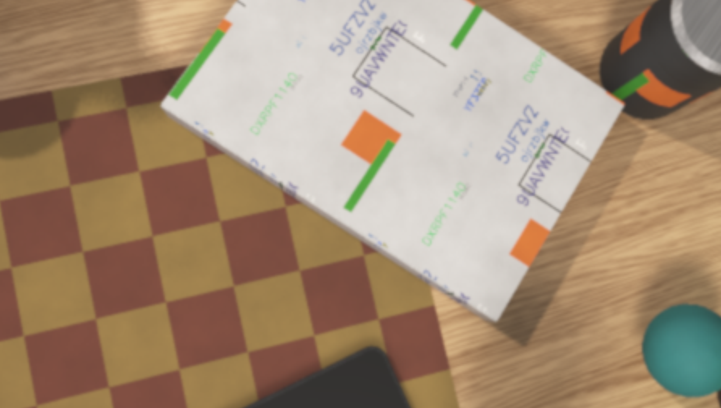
Query: Let me know the depth of the book located at <396, 109>.
Result: Around 508 millimetres
Query: Let me know the depth of the point at <545, 109>.
Result: Around 514 millimetres
Query: Let me know the depth of the point at <244, 298>.
Result: Around 519 millimetres
Query: Let me know the depth of the point at <356, 373>.
Result: Around 510 millimetres
Query: Let me know the depth of the point at <383, 379>.
Result: Around 511 millimetres
Query: Let me know the depth of the point at <306, 301>.
Result: Around 521 millimetres
Query: depth from camera for the point at <388, 191>
Result: Around 502 millimetres
